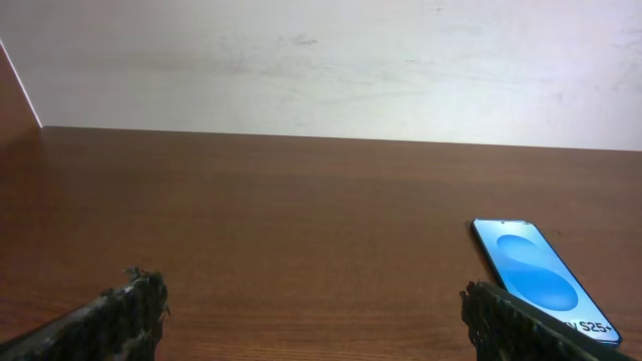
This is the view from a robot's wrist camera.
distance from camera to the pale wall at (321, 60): 56.1 cm
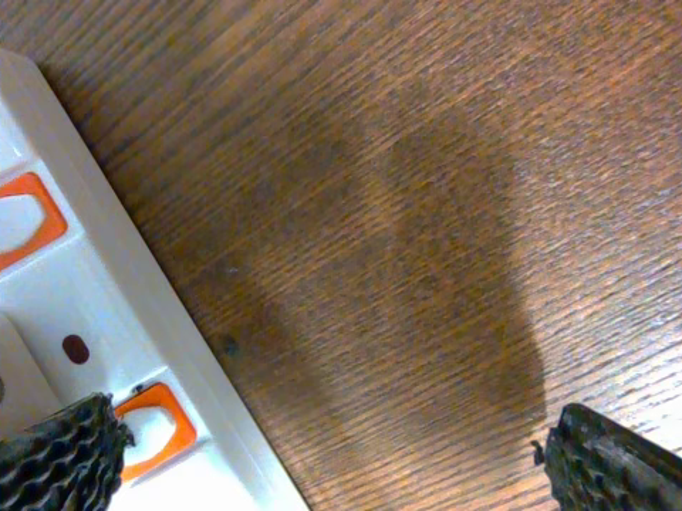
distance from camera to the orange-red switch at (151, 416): 10.0 cm
